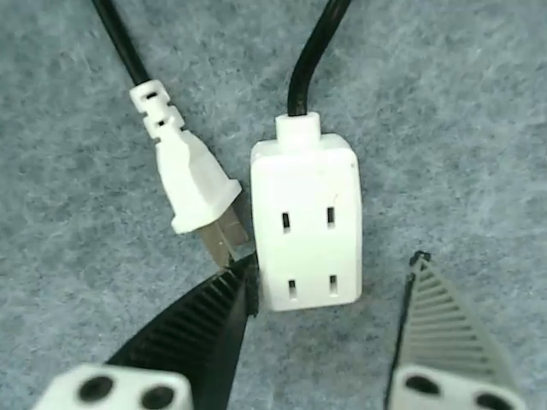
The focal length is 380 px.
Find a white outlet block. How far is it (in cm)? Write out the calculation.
Location: (307, 218)
Endpoints: (253, 216), (361, 205)
Apparent size = √((361 - 253)² + (216 - 205)²) = 109 px
Actual size ≈ 3.0 cm
Distance from the camera = focal length × actual size / apparent size = 380 × 3.0 / 109 = 10.5 cm
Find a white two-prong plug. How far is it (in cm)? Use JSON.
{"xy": [195, 183], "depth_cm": 9.9}
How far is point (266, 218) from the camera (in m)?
0.105
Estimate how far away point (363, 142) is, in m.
0.112
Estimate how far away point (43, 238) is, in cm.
12.8
